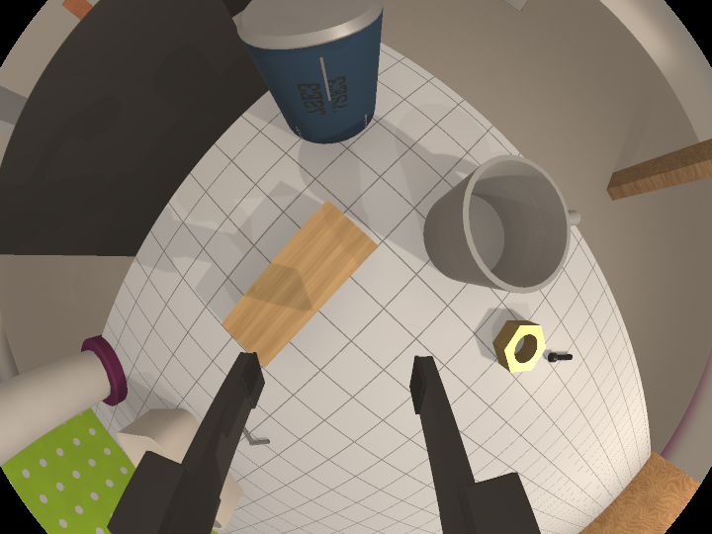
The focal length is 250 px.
sensor-to-hex key at (252, 441) distance (cm): 19
sensor-to-bolt at (559, 356) distance (cm): 17
sensor-to-block at (299, 282) distance (cm): 15
sensor-to-pixel (235, 263) distance (cm): 19
sensor-to-mug at (501, 227) distance (cm): 18
sensor-to-pixel (156, 198) distance (cm): 53
the nut at (527, 348) camera depth (cm): 17
pixel (411, 159) depth value (cm): 18
